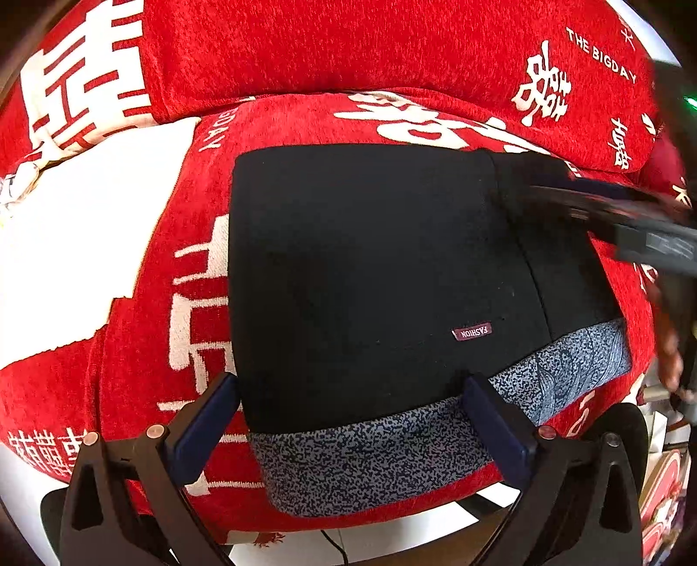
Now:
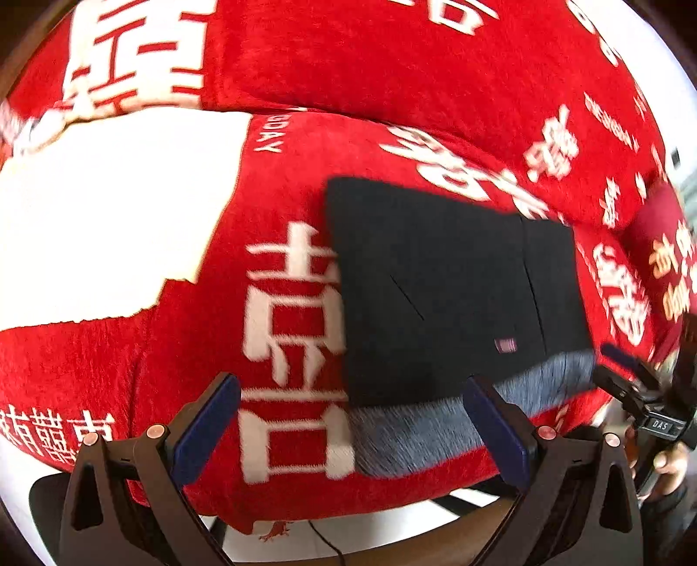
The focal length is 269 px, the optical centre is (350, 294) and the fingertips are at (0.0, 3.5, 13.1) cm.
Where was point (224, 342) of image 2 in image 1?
[154, 354]
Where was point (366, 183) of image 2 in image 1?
[274, 150]
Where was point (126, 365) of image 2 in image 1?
[88, 384]
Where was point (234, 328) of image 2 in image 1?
[161, 339]
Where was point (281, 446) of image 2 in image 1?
[214, 460]
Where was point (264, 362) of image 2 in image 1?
[187, 372]
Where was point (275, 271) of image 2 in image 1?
[196, 273]
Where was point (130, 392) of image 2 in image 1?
[95, 408]
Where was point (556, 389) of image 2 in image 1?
[576, 378]
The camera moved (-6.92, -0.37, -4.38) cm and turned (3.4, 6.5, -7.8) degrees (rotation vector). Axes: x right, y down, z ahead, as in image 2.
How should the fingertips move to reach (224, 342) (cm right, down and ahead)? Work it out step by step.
Match in image 1: (154, 354)
Lens distortion: too large to triangulate
Estimated depth ≈ 17.3 cm
Right of the camera ≈ -8.9 cm
Down from the camera ≈ 3.4 cm
Offset = (right, down, depth) - fingertips = (-8.9, 3.4, 17.3) - (0.0, 3.5, 13.1) = (-8.9, -0.1, 4.2) cm
Between the fingers? no
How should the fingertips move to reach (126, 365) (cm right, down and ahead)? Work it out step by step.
Match in image 1: (88, 384)
Lens distortion: too large to triangulate
Estimated depth ≈ 14.7 cm
Right of the camera ≈ -17.1 cm
Down from the camera ≈ 5.5 cm
Offset = (right, down, depth) - fingertips = (-17.1, 5.5, 14.7) - (0.0, 3.5, 13.1) = (-17.1, 2.0, 1.6) cm
Between the fingers? no
